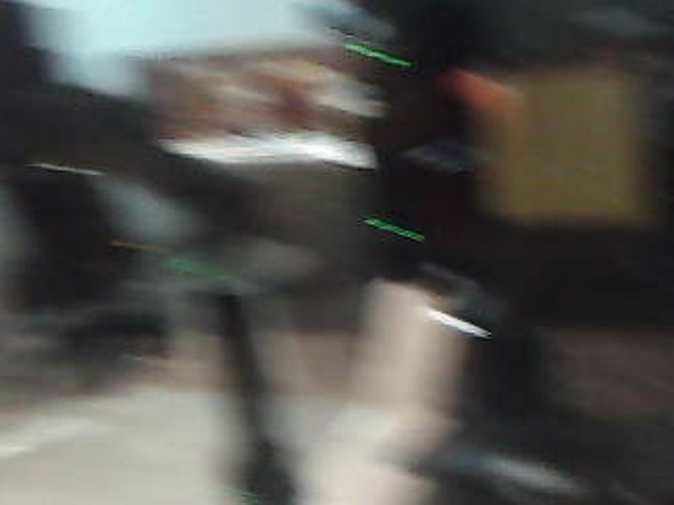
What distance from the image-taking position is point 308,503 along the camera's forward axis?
1161mm

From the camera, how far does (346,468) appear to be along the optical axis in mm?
1281

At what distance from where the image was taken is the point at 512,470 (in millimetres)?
1046

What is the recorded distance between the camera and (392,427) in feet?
4.525

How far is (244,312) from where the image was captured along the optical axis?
1.084 metres
